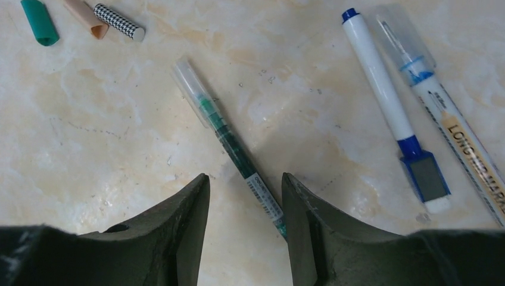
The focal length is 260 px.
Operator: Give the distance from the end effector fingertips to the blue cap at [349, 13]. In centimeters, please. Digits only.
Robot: 10.4
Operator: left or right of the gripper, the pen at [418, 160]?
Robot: right
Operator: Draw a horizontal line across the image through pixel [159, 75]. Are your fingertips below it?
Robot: yes
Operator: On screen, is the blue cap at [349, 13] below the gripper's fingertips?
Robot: no
